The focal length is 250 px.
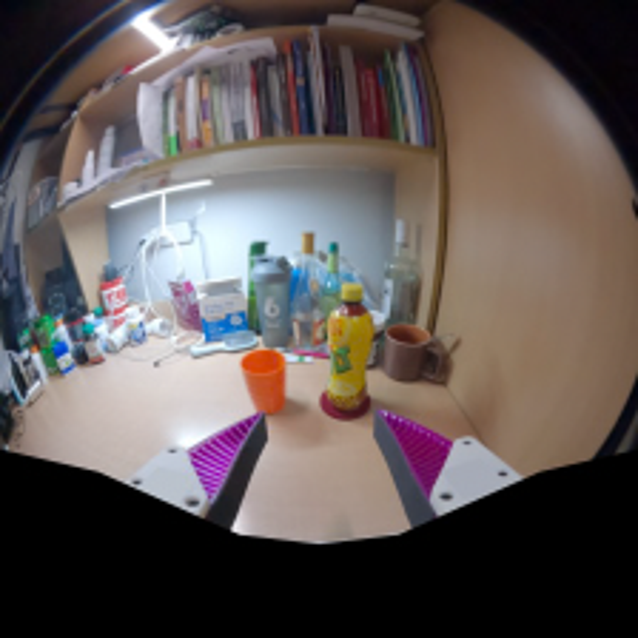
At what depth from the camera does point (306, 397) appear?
0.449 meters

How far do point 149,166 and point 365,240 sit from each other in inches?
27.55

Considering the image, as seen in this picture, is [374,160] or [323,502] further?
[374,160]

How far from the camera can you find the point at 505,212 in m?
0.263

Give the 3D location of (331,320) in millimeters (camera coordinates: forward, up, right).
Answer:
(348, -4, 16)

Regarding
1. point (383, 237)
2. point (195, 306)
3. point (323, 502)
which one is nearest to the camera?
point (323, 502)

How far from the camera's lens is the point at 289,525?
215mm

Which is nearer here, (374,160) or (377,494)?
(377,494)

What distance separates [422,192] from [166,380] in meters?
0.713

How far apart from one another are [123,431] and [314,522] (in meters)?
0.362

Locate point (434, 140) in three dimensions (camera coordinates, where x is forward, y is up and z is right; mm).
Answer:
(371, 363, 234)

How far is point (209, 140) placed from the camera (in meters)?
0.367

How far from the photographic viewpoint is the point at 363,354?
358 mm

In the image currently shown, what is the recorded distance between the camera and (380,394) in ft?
1.487

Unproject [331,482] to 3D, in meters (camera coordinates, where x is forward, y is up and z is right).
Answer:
(0.280, -0.221, 0.015)

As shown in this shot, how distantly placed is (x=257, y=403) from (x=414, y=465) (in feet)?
1.153

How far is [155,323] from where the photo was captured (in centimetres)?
64.3

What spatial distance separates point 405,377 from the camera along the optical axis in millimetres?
481

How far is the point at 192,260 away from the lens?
0.781 metres

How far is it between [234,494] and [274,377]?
29.7cm

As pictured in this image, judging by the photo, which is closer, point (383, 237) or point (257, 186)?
point (257, 186)

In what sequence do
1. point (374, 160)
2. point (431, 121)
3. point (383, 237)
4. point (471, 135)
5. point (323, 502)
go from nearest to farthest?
1. point (323, 502)
2. point (471, 135)
3. point (431, 121)
4. point (374, 160)
5. point (383, 237)

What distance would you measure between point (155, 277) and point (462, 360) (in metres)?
0.985
